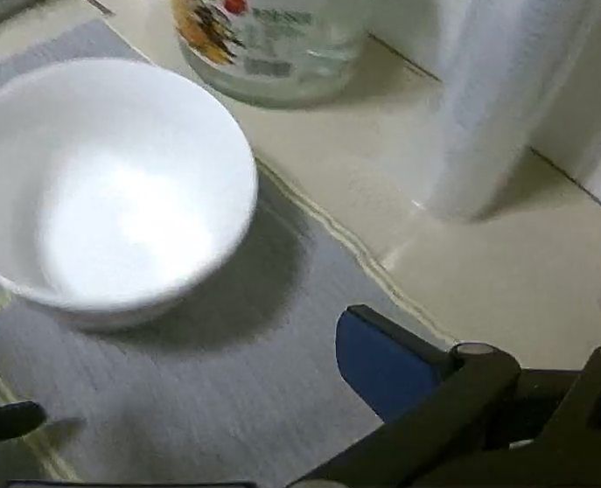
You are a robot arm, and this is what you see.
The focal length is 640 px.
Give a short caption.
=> White bowl on a gray cloth
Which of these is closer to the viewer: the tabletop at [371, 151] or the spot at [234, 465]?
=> the spot at [234, 465]
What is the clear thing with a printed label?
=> A bottle or jug
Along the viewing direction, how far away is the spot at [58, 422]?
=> about 8.4 in
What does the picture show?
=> A white bowl sits on a gray cloth with yellowish edges, with a labeled clear container and a whitish cylindrical roll behind it and dark gripper parts in the foreground.
